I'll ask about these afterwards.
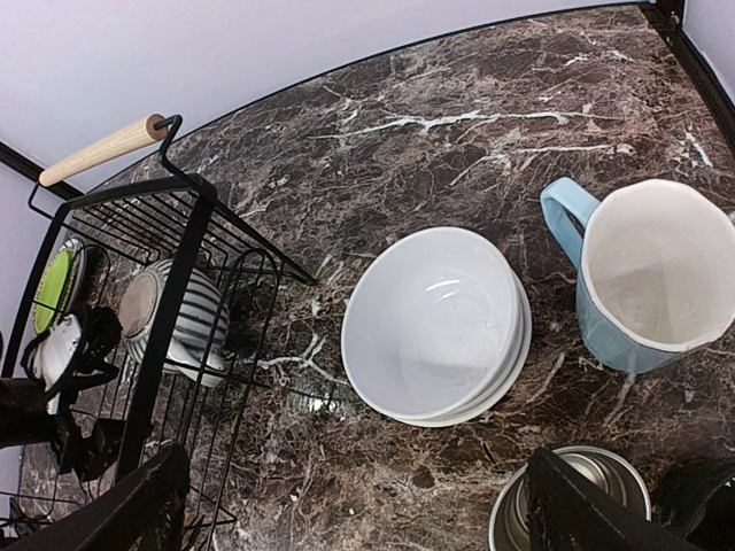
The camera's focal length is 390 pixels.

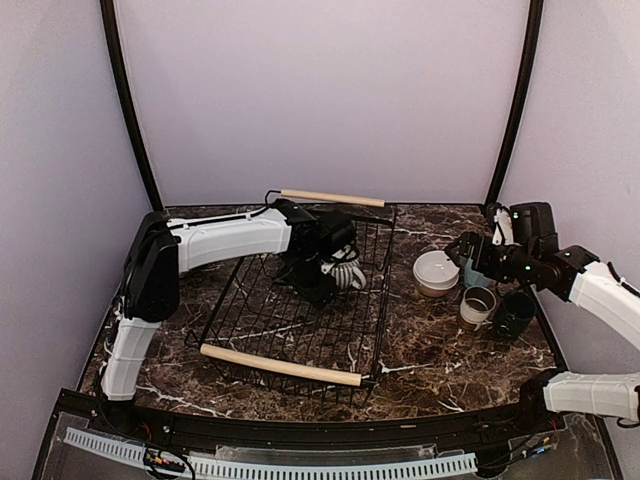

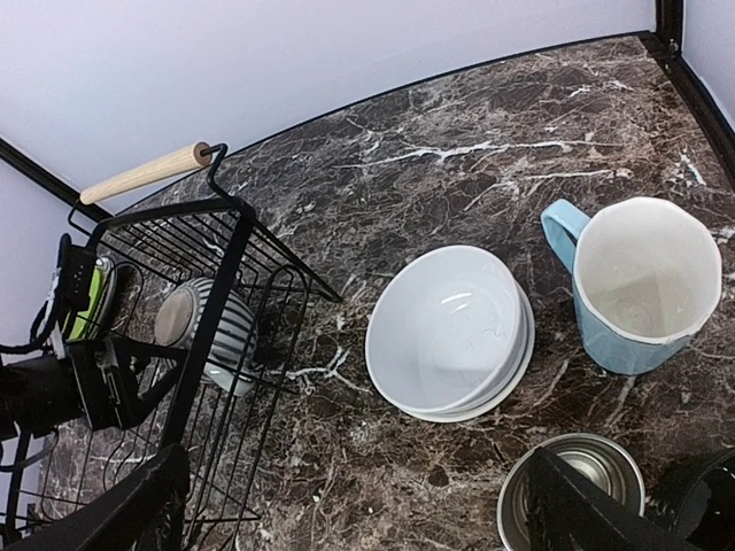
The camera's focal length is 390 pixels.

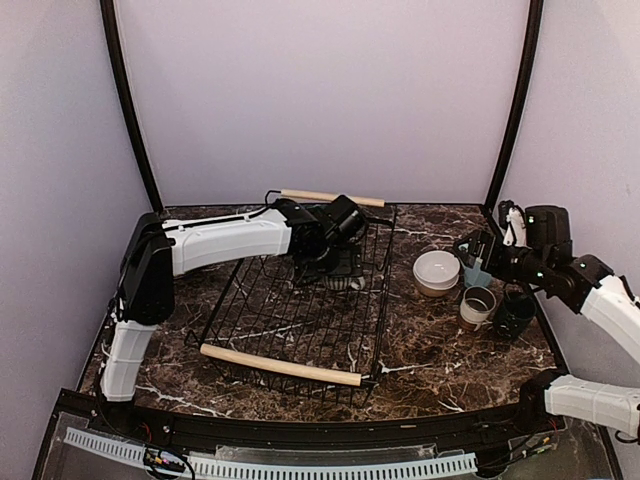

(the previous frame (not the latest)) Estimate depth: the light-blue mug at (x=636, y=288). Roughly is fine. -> 235 mm
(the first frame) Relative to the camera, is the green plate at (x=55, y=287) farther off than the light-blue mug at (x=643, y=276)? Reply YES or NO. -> YES
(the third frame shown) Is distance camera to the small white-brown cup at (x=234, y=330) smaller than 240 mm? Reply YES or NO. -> NO
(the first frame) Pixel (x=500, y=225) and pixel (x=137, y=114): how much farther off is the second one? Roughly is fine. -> 275 mm
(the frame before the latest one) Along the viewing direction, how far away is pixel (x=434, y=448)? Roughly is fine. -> 278 mm
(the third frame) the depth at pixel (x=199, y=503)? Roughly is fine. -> 348 mm
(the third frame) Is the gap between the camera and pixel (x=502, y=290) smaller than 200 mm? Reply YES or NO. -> NO
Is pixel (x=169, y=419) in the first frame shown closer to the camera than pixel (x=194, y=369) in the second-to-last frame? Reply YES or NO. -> NO
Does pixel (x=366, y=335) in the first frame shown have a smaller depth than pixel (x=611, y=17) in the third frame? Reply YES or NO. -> YES
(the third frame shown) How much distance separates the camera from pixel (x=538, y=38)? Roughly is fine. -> 418 mm
